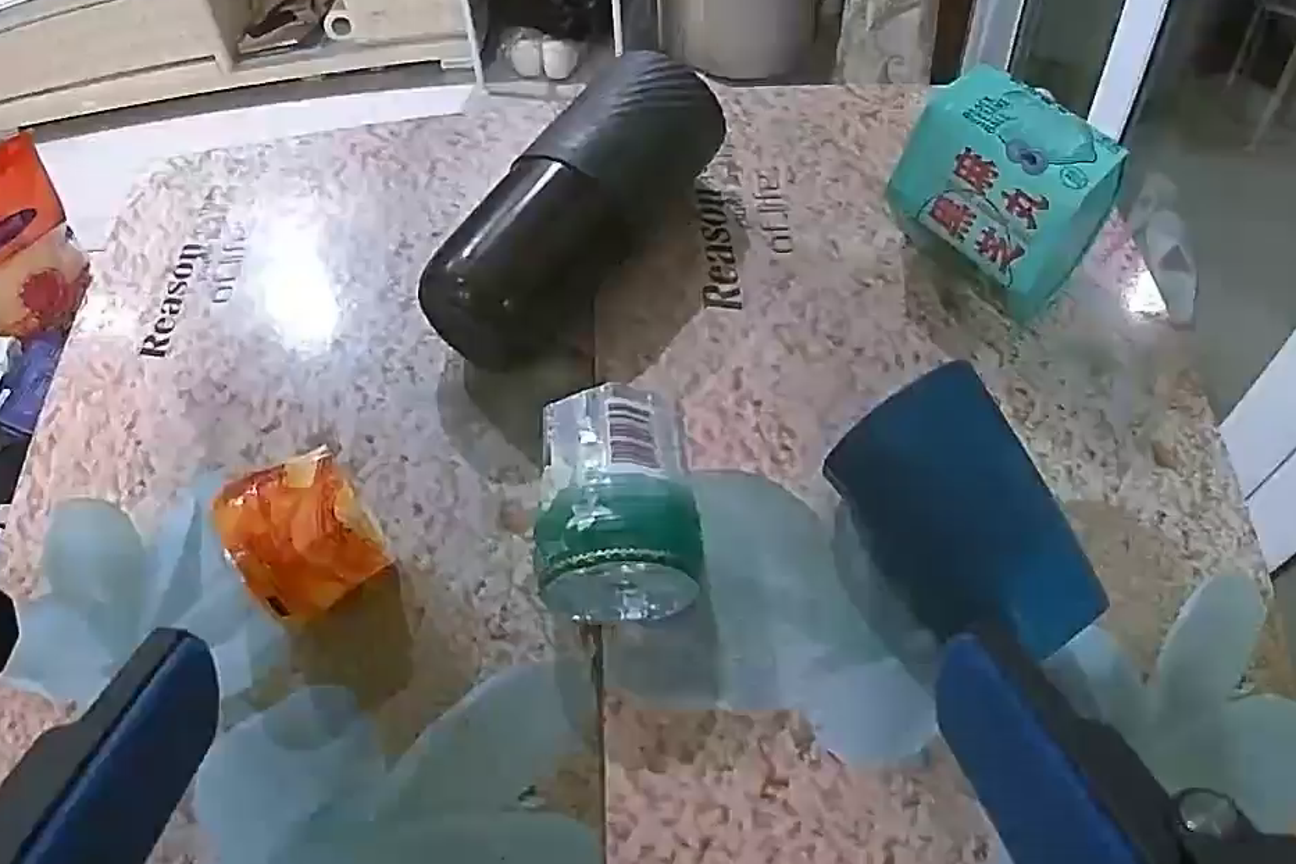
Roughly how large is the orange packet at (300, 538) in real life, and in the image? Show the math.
Actual span ≈ 6.2 cm
Edges: (261, 469), (338, 604)
Span in pixels = √((338 − 261)² + (604 − 469)²) = 155 px
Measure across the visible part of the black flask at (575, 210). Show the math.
Actual span ≈ 6.9 cm
Edges: (517, 159), (625, 255)
Span in pixels = √((625 − 517)² + (255 − 159)²) = 144 px
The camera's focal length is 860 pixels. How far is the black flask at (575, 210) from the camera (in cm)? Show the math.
Depth = focal length × actual span ÷ span in pixels = 860 × 6.9 ÷ 144 = 41.2 cm
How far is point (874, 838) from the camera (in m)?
0.279
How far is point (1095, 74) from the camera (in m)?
1.496
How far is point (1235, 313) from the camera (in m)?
1.276
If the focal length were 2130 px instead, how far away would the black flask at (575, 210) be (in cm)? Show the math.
Depth = focal length × actual span ÷ span in pixels = 2130 × 6.9 ÷ 144 = 102.1 cm
